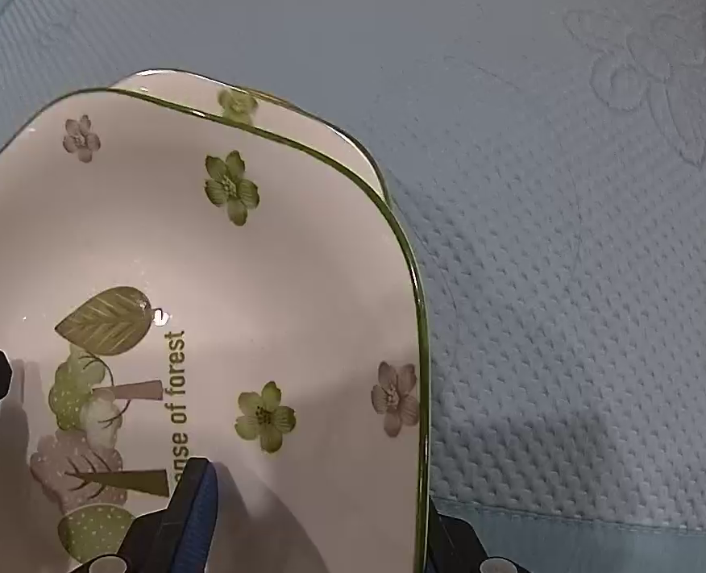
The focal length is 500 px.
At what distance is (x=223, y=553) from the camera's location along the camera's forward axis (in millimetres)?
110

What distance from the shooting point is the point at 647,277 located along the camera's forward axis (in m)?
0.162

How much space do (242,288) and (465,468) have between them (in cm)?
9.4

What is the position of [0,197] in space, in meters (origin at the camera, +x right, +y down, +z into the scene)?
(-0.107, -0.031, 0.124)

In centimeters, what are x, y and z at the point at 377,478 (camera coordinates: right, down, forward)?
(0.6, 3.9, 9.6)

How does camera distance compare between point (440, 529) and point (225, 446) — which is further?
point (225, 446)

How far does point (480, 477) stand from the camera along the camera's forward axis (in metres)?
0.152

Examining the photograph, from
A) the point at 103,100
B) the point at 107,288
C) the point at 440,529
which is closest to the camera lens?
the point at 440,529

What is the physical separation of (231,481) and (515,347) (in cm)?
10.2

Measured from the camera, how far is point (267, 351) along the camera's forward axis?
12.0 cm

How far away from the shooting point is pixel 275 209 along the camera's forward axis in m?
0.111

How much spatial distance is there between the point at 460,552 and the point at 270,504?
0.050 meters

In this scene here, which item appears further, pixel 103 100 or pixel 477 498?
pixel 477 498

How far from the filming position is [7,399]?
0.435 ft

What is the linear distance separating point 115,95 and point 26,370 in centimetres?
9.2

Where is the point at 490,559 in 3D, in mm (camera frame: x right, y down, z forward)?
(26, 47, 76)

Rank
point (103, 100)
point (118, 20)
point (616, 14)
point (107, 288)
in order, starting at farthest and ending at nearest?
point (118, 20) > point (616, 14) > point (107, 288) > point (103, 100)

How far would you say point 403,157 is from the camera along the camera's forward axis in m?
0.185

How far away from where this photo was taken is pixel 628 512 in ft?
0.463

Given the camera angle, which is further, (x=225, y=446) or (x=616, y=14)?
(x=616, y=14)

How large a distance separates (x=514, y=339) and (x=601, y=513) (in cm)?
6.9

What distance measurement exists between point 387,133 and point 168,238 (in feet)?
0.326

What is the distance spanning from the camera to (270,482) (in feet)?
0.371
